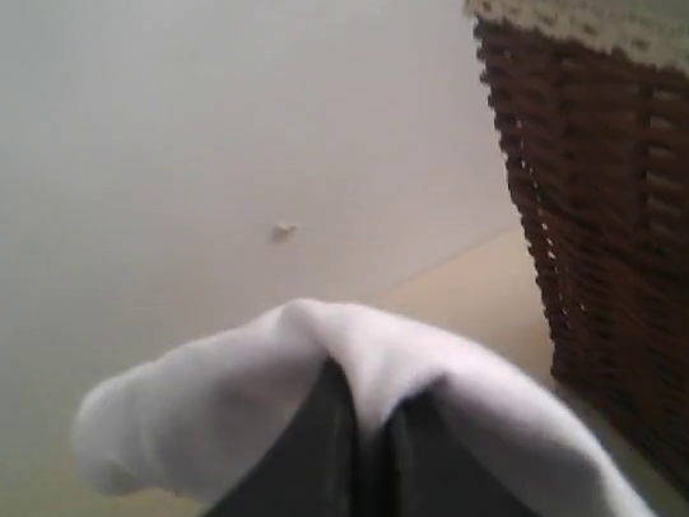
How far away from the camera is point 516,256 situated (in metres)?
0.620

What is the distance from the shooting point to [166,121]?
0.465 metres

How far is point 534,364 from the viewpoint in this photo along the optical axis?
51.3cm

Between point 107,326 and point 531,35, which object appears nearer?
point 531,35

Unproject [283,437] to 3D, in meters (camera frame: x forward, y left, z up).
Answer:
(0.088, 0.008, -0.025)

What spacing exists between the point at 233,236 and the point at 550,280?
0.905ft

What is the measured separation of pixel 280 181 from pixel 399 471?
0.458 meters

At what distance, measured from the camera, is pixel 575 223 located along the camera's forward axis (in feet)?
0.978

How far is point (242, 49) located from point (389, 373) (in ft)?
1.329

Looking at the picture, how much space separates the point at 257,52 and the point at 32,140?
0.168 m

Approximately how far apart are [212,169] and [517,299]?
29.5cm

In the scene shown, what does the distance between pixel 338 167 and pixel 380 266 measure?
0.396ft

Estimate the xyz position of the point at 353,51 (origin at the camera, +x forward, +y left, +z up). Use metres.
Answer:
(0.495, -0.007, 0.165)

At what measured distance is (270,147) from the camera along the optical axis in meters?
0.506

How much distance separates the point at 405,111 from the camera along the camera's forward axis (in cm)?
53.8

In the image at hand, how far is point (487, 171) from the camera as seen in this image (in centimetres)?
60.4

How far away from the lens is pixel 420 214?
1.965 feet

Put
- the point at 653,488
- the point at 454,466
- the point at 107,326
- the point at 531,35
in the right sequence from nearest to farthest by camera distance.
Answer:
the point at 454,466
the point at 531,35
the point at 653,488
the point at 107,326

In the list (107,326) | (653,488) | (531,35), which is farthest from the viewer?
(107,326)

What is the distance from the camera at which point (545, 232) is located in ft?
1.069

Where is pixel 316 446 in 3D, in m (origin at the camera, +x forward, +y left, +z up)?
(0.085, 0.004, -0.025)

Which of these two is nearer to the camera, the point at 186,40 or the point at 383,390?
the point at 383,390
